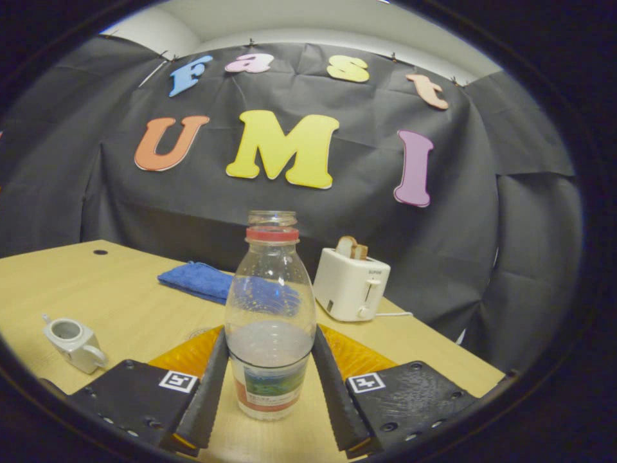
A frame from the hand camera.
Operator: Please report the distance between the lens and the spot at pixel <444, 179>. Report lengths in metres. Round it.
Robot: The distance from the camera to the spot at pixel <444, 179> is 0.63 m.
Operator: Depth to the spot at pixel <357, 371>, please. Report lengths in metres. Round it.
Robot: The distance between the lens and the spot at pixel <357, 371> is 0.08 m.
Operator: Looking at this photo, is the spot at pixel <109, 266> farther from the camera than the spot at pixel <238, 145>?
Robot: No
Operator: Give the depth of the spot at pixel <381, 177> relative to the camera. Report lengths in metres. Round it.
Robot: Along the camera's viewing axis, the spot at pixel <381, 177> is 0.64 m out.
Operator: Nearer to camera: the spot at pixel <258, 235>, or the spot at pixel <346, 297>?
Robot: Looking at the spot at pixel <258, 235> and the spot at pixel <346, 297>, the camera sits closer to the spot at pixel <258, 235>.
